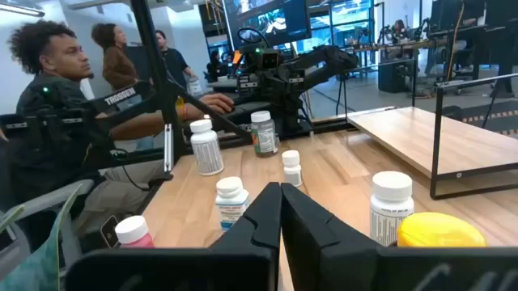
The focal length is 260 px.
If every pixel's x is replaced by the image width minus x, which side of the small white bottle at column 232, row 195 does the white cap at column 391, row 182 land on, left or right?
Left
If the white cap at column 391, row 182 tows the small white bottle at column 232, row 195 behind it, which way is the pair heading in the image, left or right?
Right
